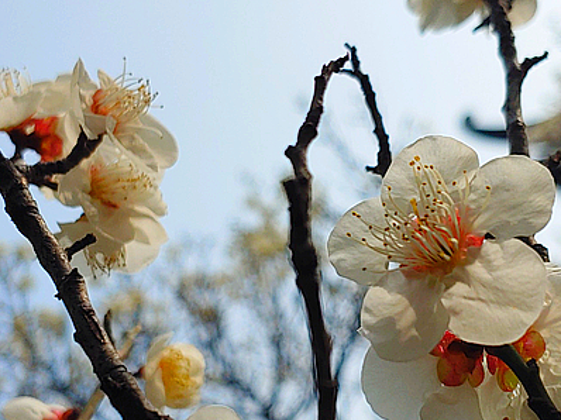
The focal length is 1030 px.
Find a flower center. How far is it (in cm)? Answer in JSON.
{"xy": [426, 226], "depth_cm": 11.5}
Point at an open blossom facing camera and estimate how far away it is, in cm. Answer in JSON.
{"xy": [446, 250], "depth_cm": 11.4}
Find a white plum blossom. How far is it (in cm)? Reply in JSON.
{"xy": [484, 377], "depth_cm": 11.0}
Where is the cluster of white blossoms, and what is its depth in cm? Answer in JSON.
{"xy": [543, 319], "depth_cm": 10.5}
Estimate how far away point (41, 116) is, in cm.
15.9
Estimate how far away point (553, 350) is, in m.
0.103
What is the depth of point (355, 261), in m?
0.118
